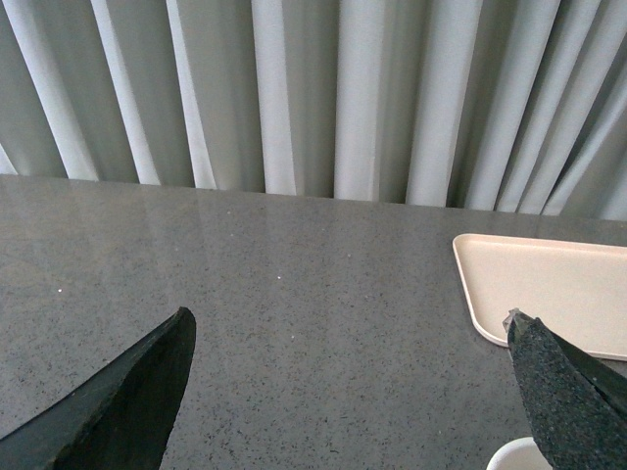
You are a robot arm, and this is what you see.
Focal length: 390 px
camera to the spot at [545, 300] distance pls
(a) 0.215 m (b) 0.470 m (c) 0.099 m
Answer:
b
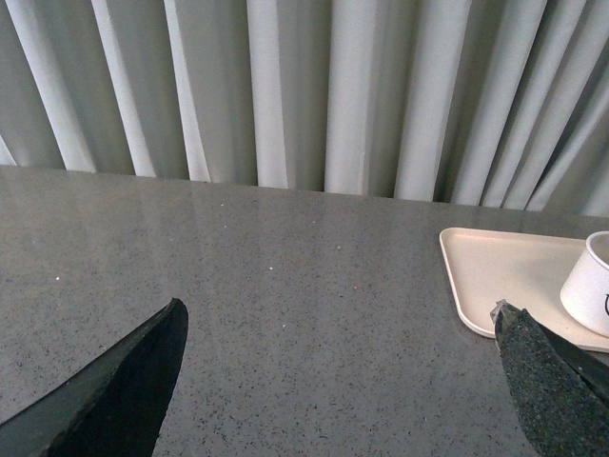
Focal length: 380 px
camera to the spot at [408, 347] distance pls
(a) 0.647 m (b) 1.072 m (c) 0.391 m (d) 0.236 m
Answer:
c
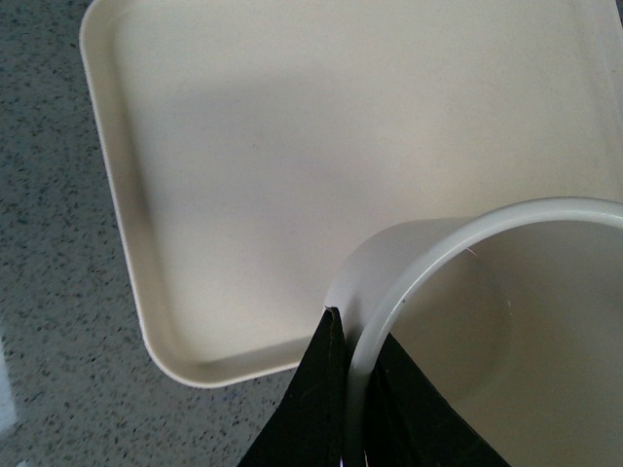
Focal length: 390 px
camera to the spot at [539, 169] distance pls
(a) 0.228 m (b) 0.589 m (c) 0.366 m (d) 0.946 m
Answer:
a
